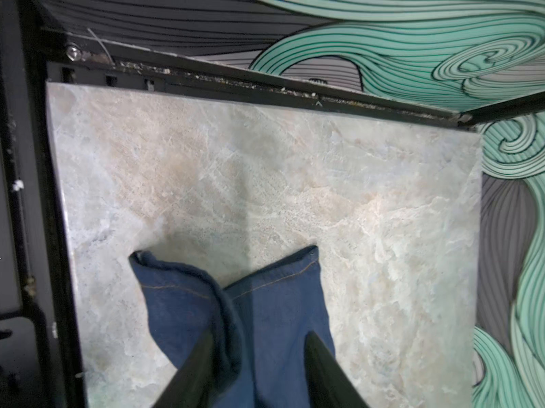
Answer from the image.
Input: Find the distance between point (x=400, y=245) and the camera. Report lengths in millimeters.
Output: about 374 millimetres
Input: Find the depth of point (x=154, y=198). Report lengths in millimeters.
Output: about 194 millimetres
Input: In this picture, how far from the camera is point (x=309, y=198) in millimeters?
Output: about 279 millimetres
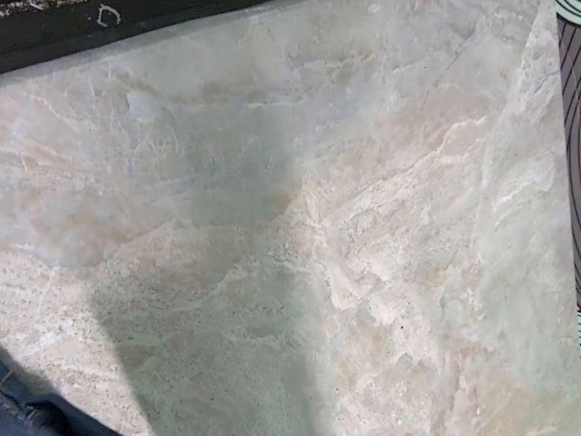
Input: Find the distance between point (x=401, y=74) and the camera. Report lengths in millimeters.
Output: about 348 millimetres
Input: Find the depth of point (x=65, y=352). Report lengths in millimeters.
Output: about 228 millimetres
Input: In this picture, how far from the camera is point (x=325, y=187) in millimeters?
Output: about 314 millimetres
